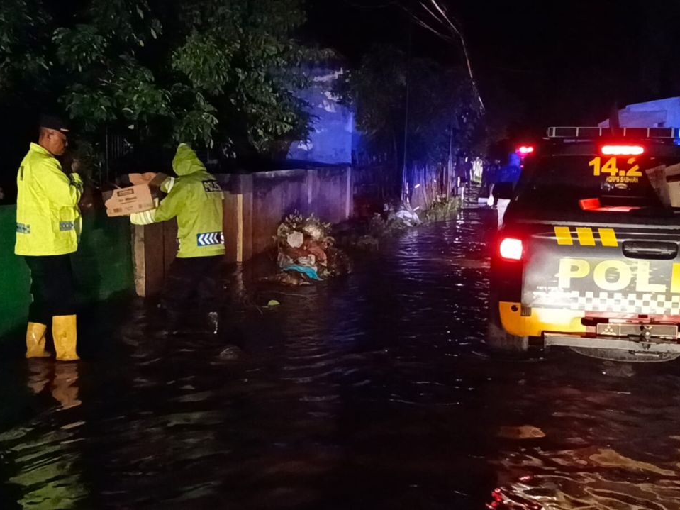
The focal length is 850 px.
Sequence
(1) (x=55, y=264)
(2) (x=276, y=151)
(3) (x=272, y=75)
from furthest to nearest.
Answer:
1. (2) (x=276, y=151)
2. (3) (x=272, y=75)
3. (1) (x=55, y=264)

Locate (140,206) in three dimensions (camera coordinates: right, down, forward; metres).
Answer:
(-1.76, -0.43, 7.55)

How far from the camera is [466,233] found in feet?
61.4

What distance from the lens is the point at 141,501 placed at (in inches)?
175

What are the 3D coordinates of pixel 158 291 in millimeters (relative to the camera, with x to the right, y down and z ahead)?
(-2077, 414, 9818)

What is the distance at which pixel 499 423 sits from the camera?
569cm

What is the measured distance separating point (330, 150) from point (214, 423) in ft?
45.9

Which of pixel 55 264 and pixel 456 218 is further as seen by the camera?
pixel 456 218

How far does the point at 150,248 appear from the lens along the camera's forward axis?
958cm

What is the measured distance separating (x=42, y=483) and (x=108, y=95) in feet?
16.6

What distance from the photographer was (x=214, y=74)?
9776 mm

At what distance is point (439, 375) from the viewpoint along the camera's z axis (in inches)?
271

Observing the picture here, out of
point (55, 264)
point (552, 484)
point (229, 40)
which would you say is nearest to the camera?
point (552, 484)

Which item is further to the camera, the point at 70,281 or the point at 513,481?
the point at 70,281

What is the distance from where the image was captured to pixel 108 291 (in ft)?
29.7

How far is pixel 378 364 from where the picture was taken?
23.5 feet

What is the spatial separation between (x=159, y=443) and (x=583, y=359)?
3908mm

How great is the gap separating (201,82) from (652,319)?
5962 millimetres

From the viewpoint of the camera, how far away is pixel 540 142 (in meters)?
7.51

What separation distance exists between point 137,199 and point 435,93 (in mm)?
16442

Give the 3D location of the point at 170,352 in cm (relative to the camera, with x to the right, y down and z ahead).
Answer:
(-147, 85, 744)

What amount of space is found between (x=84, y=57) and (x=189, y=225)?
2018 millimetres

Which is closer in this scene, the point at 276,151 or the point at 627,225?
the point at 627,225
